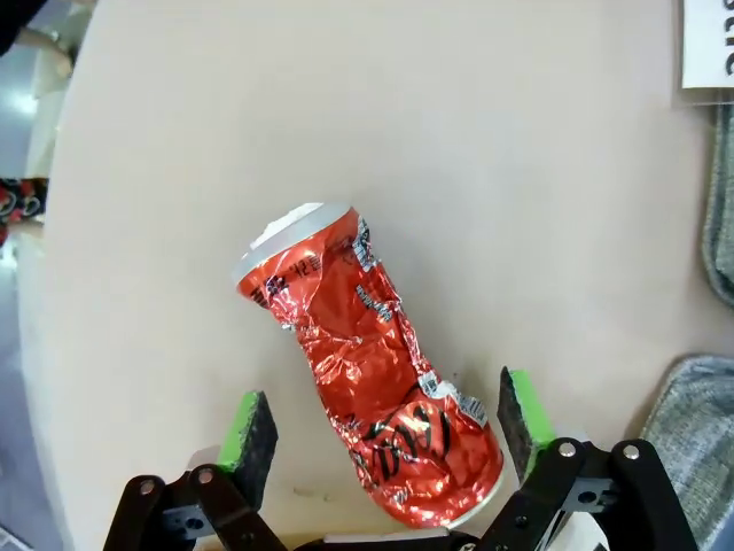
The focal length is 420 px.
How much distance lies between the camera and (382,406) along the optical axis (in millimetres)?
137

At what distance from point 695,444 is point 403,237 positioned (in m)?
0.16

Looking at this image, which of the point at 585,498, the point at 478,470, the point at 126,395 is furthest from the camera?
the point at 126,395

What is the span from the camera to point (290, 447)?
0.18 metres

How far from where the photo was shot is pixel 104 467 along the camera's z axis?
19.5cm

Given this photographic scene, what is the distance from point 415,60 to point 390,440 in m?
0.15

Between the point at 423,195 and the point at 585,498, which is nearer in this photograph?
the point at 585,498

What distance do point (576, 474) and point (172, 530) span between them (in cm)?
9.9

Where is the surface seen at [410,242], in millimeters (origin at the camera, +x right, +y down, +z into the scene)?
(17, -16, 167)

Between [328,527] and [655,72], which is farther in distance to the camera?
[328,527]

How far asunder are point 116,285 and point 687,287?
28.2 cm

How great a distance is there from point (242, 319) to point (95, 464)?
0.14 m

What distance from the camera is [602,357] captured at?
0.560ft

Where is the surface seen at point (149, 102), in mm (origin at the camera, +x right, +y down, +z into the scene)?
(-102, -84, 163)

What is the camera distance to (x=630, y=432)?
176mm

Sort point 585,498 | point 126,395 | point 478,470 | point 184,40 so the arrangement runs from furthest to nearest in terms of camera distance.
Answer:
1. point 126,395
2. point 184,40
3. point 478,470
4. point 585,498

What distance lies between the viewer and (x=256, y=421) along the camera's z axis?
0.12m

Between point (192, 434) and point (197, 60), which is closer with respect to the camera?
point (197, 60)

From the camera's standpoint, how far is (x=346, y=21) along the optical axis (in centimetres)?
15.4

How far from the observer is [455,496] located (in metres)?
0.13

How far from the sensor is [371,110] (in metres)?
0.16

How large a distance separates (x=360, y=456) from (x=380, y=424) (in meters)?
0.01

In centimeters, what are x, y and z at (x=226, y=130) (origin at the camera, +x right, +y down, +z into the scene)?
(-6.1, -6.5, 16.4)
